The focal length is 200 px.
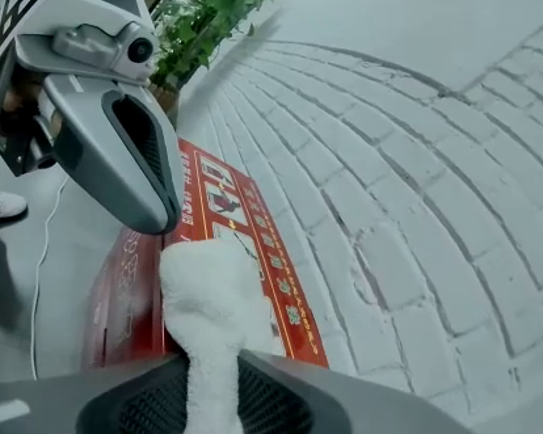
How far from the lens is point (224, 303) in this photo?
0.309ft

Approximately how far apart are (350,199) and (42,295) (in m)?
0.817

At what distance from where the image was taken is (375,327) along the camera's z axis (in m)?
0.233

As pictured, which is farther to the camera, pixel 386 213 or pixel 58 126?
pixel 386 213

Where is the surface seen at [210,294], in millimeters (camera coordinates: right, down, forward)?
(-31, 40, 94)

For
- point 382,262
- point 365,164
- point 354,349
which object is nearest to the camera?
point 354,349

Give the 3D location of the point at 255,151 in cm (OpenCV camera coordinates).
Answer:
(-4.3, -19.3, 58.1)

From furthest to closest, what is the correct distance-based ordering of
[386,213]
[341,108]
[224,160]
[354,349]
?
[224,160], [341,108], [386,213], [354,349]

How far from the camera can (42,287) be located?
1.012 feet

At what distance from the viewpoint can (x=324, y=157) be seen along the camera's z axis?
0.413 metres

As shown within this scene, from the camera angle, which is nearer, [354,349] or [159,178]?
[159,178]

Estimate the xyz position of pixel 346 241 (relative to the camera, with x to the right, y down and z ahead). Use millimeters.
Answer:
(119, 36, 313)

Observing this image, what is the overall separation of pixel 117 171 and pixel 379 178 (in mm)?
353

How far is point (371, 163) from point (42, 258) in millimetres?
902

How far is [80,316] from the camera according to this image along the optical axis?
1.156 ft

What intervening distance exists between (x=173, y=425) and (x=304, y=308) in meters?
0.196

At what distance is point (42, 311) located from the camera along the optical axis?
0.897 feet

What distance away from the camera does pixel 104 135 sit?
0.072m

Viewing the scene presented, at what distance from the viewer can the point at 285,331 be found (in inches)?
6.89

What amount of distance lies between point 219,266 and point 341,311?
9.25 inches

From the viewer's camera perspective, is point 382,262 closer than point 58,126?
No

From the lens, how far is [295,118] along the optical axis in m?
0.526

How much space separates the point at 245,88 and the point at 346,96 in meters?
0.576
